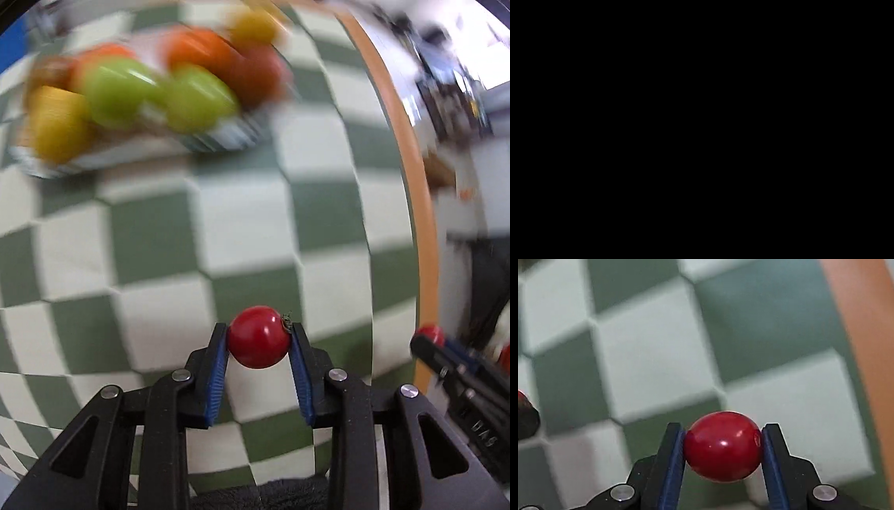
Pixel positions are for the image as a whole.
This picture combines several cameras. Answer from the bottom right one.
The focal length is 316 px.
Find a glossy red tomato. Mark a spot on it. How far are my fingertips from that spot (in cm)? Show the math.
Where the fingertips would meet: at (724, 439), depth ≈ 12.9 cm
Glossy red tomato: at (723, 454), depth ≈ 10.9 cm
Forward = object depth - fingertip depth = 10.9 - 12.9 = -2.0 cm
Right of the fingertips ≈ 0.0 cm
Down from the fingertips ≈ 0.0 cm
Total distance = √(forward² + right² + down²) = √((-2.0)² + 0.0² + 0.0²) = 2.0 cm
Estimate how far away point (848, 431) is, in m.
0.175
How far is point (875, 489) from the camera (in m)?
0.167
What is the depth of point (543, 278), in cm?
24.8
